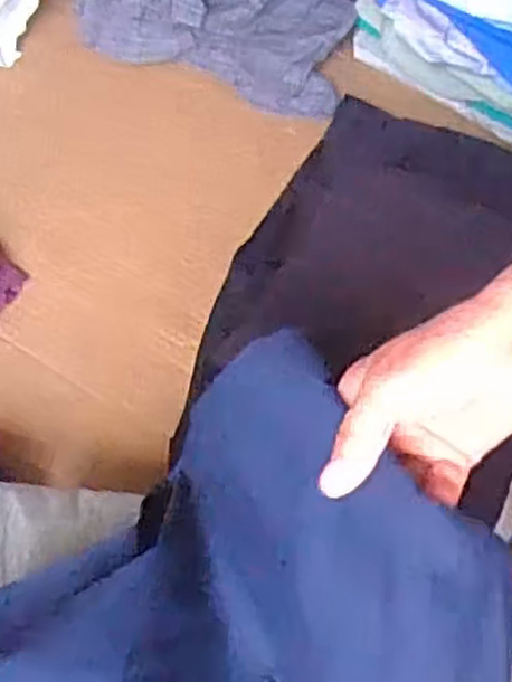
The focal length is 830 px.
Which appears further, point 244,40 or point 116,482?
point 244,40

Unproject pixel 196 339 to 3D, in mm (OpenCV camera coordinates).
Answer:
(-52, -3, 726)

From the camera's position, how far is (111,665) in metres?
0.418

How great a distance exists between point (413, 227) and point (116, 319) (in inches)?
11.13

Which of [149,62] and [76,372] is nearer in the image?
[76,372]

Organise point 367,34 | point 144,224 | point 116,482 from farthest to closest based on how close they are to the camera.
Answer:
point 367,34 → point 144,224 → point 116,482

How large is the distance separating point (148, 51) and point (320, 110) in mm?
197

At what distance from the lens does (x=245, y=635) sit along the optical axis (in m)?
0.453

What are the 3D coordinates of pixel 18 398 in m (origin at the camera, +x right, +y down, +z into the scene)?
(-0.197, 0.047, 0.689)

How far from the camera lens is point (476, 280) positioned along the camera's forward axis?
0.749 metres

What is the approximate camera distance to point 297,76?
0.835 meters

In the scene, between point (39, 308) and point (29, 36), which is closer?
point (39, 308)

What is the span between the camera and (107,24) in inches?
33.59

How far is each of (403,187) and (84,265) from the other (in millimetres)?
306

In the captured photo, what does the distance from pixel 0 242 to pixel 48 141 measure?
135 mm

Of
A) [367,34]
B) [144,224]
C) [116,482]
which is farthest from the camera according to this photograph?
[367,34]

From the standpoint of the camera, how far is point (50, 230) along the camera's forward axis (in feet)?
2.508

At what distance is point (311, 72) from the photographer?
33.04 inches

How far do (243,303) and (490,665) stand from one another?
415 mm

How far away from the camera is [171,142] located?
2.718 feet

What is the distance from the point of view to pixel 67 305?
73.2cm

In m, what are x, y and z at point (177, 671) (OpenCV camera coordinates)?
(-0.041, 0.162, 0.443)

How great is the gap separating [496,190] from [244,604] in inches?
19.22
